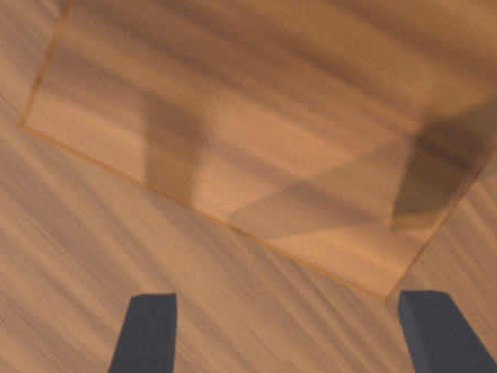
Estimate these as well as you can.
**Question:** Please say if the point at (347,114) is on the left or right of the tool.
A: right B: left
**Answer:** A

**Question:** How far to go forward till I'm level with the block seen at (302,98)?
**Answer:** 1.9 cm.

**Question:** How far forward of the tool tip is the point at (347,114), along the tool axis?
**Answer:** 1.9 cm.

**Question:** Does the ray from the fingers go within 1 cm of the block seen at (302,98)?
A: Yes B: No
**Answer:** B

